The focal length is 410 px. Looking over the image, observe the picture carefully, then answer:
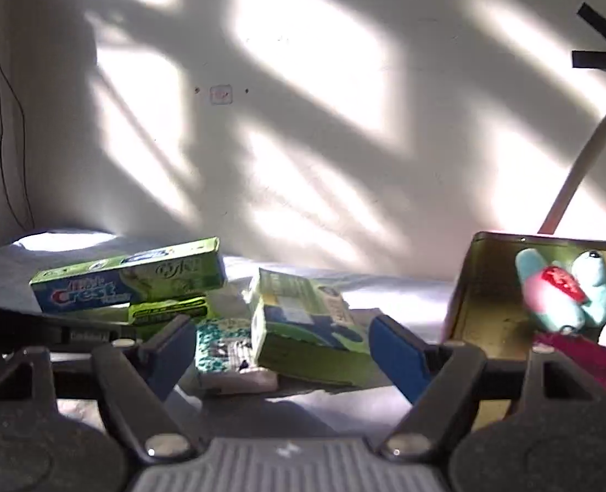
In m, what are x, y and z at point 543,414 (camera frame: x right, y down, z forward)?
(0.043, 0.030, 0.059)

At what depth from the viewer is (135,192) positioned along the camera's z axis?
0.603 metres

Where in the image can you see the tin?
(487, 290)

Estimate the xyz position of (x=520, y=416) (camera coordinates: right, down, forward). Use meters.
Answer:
(0.038, 0.030, 0.060)

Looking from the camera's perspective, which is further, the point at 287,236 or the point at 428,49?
the point at 287,236

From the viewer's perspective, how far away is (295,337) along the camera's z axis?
254mm

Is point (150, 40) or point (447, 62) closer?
point (447, 62)

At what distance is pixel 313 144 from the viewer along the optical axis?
0.463 metres

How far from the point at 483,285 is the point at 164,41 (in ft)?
1.678

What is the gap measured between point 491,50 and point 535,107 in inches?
2.86

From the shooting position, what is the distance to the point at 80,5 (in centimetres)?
53.4

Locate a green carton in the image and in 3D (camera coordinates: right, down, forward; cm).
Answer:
[306, 323], at (0.2, 5.3, 27.7)

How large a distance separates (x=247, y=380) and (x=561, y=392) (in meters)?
0.214

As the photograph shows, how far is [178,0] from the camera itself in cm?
46.7

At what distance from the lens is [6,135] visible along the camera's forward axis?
691mm

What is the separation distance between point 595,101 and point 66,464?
46.5cm

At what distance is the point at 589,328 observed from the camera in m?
0.273

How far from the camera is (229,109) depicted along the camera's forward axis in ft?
1.614

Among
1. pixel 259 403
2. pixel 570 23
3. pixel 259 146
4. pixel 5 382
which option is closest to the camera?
pixel 5 382

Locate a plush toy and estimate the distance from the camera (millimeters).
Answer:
(569, 290), 280 millimeters
